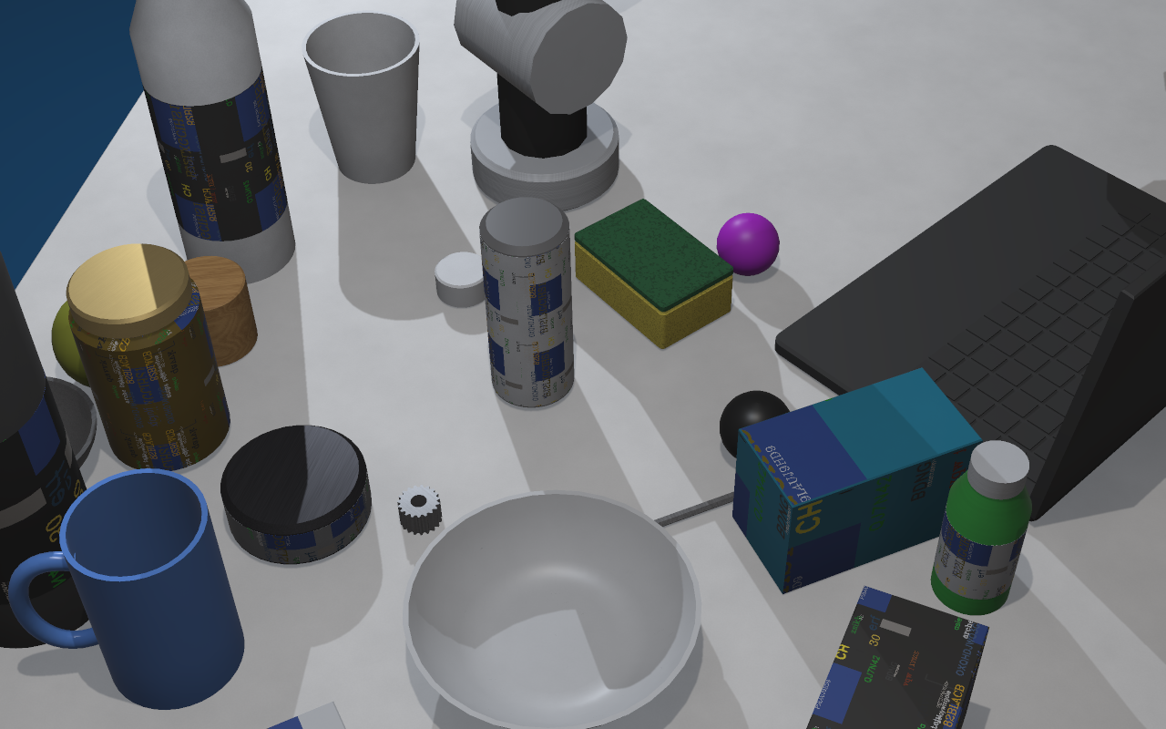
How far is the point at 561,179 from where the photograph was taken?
112.7cm

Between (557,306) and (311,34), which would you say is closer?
(557,306)

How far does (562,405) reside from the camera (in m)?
1.01

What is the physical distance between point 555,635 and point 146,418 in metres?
0.27

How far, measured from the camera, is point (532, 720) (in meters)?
0.83

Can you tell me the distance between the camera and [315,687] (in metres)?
0.87

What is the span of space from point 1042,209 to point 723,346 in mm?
262

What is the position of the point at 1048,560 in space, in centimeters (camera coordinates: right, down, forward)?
(26.7, 11.3, 91.8)

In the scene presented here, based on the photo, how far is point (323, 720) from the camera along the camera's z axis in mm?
820

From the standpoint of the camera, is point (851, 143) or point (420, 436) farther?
point (851, 143)

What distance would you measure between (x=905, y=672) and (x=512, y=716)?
8.07 inches

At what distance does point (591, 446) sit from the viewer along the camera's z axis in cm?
98.8

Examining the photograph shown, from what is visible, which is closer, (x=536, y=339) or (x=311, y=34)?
(x=536, y=339)

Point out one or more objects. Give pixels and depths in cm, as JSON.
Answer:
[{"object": "laptop", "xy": [1017, 317], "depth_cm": 104.6}, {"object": "sponge", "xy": [653, 272], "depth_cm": 104.2}]

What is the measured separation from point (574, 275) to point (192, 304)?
28.5 centimetres

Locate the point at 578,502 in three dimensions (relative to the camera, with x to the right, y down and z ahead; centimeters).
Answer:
(-0.2, 7.9, 91.2)

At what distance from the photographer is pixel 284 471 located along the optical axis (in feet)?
3.05

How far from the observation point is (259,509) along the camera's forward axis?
911 millimetres
